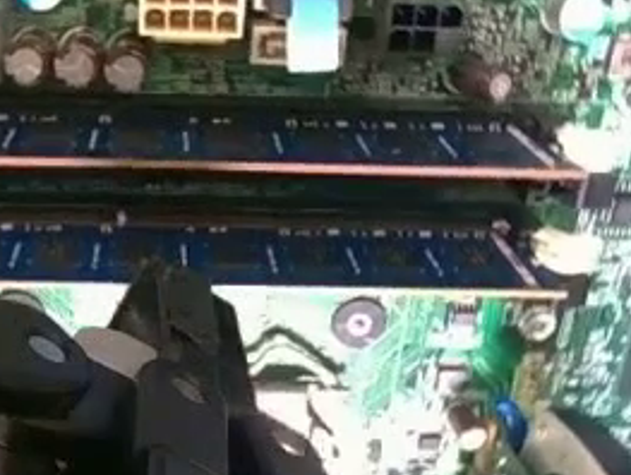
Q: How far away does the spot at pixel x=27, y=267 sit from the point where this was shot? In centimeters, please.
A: Relative to the camera, the spot at pixel x=27, y=267 sits at a depth of 16.7 cm.
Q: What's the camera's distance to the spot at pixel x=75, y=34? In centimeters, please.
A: From the viewpoint of this photo, the spot at pixel x=75, y=34 is 17.4 cm away.
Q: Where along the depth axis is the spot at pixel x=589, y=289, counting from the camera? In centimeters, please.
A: The spot at pixel x=589, y=289 appears at a camera distance of 21.9 cm.
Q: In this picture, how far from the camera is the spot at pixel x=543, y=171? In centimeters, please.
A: The camera sees the spot at pixel x=543, y=171 at a depth of 17.0 cm.
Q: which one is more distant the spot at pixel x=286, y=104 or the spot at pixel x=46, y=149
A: Comparing how far the spot at pixel x=286, y=104 and the spot at pixel x=46, y=149 are from the camera, the farther is the spot at pixel x=286, y=104.
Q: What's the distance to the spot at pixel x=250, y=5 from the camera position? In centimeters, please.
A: The photo places the spot at pixel x=250, y=5 at a depth of 17.7 cm.
